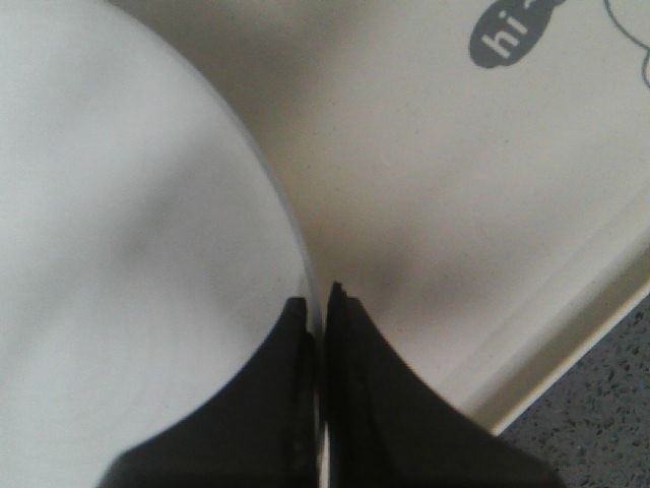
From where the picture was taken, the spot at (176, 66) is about 154 mm away.
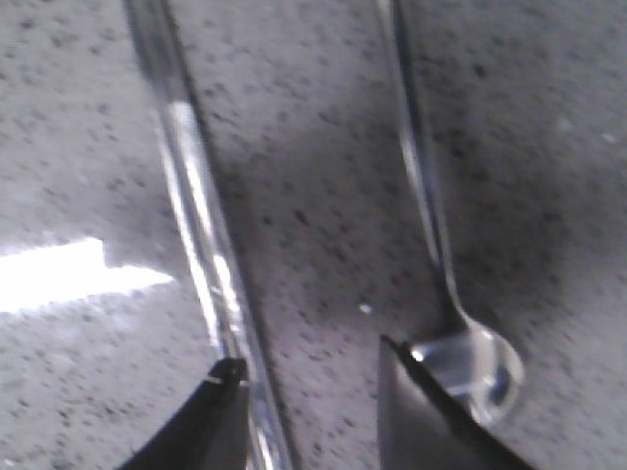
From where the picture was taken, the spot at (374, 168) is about 158 mm away.
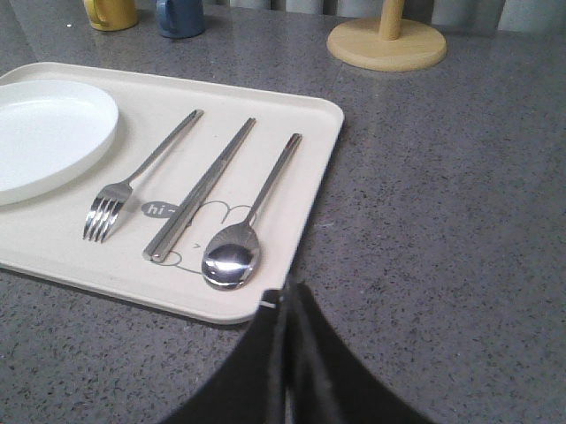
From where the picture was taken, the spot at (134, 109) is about 445 mm away.
